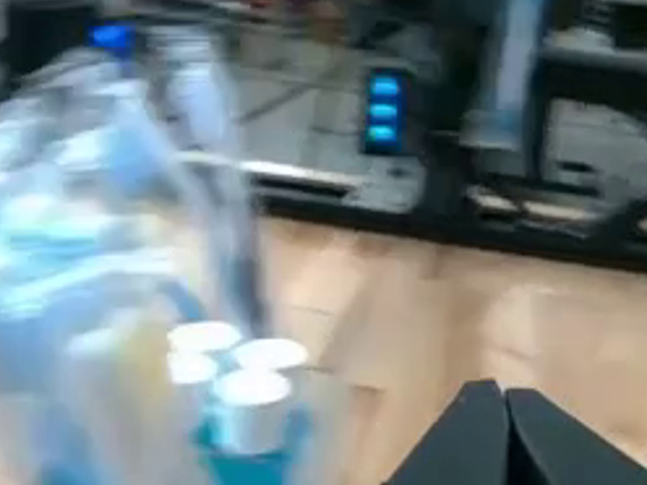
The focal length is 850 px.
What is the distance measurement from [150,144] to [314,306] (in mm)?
262

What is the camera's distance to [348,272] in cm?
65.3

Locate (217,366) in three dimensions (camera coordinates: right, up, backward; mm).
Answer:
(-36, -44, -303)

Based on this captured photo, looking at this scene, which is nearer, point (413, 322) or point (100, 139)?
point (100, 139)

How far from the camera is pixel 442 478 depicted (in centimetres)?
7.6

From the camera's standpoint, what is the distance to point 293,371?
0.30 metres

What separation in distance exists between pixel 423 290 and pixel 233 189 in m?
0.31

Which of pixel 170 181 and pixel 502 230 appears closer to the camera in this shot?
pixel 170 181

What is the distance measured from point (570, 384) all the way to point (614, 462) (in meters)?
0.45

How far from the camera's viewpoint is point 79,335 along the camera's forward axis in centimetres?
15.1

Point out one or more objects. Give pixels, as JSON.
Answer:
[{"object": "blurred station", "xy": [118, 384]}]

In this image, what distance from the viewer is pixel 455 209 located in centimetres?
74.8

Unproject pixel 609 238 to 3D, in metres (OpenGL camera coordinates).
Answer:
(0.250, 0.003, -0.715)

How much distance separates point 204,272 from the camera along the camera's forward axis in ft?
1.16

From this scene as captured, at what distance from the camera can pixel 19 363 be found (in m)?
0.15

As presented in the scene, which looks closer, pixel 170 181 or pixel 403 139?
pixel 170 181

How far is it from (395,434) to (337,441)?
32mm

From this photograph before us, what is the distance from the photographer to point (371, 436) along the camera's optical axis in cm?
43.5
